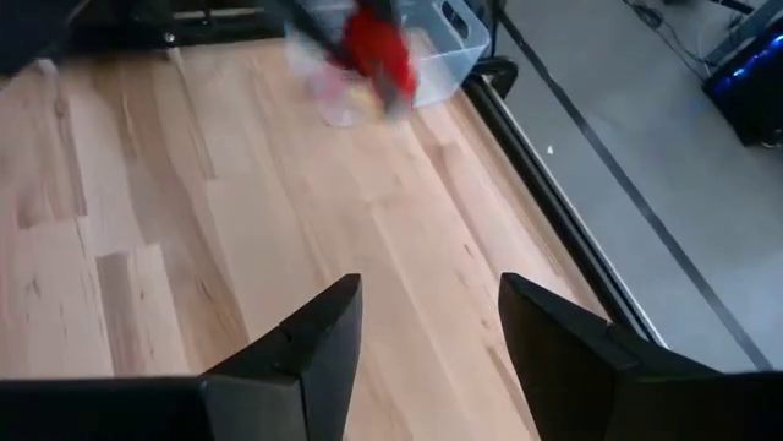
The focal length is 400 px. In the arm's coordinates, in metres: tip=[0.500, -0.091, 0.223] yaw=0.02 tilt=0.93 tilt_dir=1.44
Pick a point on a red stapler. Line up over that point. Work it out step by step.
Red stapler: at (373, 50)
Where the gripper would land: (353, 401)
Gap right in the image: about -0.021 m, ignoring height (the point only appears right of the landing spot because of the viewpoint)
Gap up in the image: about 0.088 m
Image right, in the arm's axes = (cos(yaw), sin(yaw)) = (cos(0.02), sin(0.02)) = (1.000, 0.020)
Image up, in the arm's axes = (-sin(yaw), cos(yaw)) = (-0.020, 1.000)
Move = gap right * image right + gap up * image up = -0.021 * (1.000, 0.020) + 0.088 * (-0.020, 1.000) = (-0.023, 0.088) m
Target = tip + move = (0.500, -0.091) + (-0.023, 0.088) = (0.477, -0.003) m
Distance to move = sqrt((-0.023)^2 + 0.088^2) = 0.091 m
Already lined up (within 0.02 m)? 0.091 >= 0.02, so no
